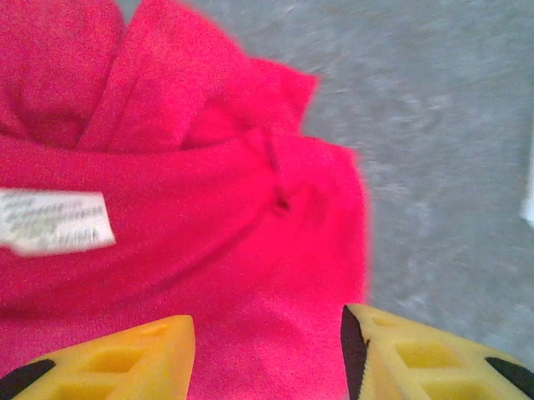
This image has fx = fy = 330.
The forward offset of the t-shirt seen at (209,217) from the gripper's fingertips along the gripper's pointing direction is 0.060 m.
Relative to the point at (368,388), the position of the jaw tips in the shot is higher.
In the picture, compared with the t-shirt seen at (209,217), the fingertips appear lower.
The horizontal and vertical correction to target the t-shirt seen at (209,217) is 0.026 m to the left and 0.001 m up.
